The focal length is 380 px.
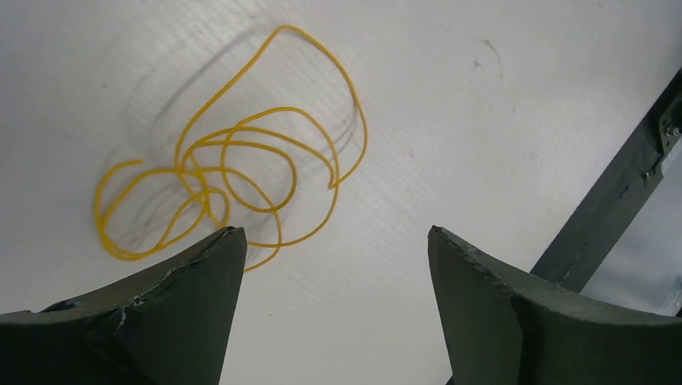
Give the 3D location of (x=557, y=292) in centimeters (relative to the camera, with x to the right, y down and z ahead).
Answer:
(4.8, 2.2, 8.4)

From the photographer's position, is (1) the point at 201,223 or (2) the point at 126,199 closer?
(2) the point at 126,199

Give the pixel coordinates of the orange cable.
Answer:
(235, 181)

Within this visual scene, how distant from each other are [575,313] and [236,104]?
6.83 inches

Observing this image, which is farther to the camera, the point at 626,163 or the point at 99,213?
the point at 626,163

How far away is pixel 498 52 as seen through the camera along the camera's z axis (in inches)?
10.66

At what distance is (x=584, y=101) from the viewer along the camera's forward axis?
342 mm

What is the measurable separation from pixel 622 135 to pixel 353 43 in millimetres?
342

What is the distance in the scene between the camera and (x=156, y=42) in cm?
16.9

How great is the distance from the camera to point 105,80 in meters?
0.165

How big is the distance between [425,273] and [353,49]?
0.188 m

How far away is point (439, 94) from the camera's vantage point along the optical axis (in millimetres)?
257

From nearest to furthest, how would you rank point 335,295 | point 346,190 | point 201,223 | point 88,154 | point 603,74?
point 88,154, point 201,223, point 346,190, point 335,295, point 603,74

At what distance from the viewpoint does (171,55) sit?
17.4 centimetres

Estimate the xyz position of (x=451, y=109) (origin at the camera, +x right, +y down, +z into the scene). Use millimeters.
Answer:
(77, -58, 267)

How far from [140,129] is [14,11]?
2.39 inches

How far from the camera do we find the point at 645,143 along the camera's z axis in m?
0.426

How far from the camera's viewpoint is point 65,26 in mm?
152
